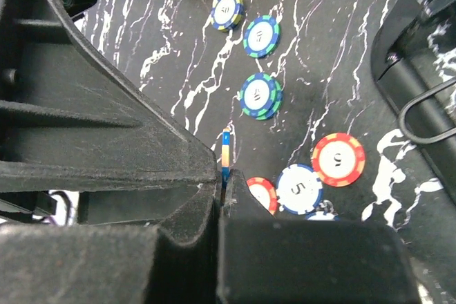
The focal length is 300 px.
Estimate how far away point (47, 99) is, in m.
0.11
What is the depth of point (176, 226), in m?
0.08
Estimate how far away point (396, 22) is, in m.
0.17
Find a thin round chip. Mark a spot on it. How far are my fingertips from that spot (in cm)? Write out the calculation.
Where the fingertips would meet: pixel (225, 176), depth ≈ 14.9 cm
Thin round chip: pixel (337, 153), depth ≈ 22.3 cm
Forward = object depth − fingertip depth = 22.3 − 14.9 = 7.4 cm
Right of the fingertips ≈ 7.9 cm
Down from the fingertips ≈ -0.8 cm
Straight-line distance = √(forward² + right² + down²) = √(7.4² + 7.9² + (-0.8)²) = 10.9 cm
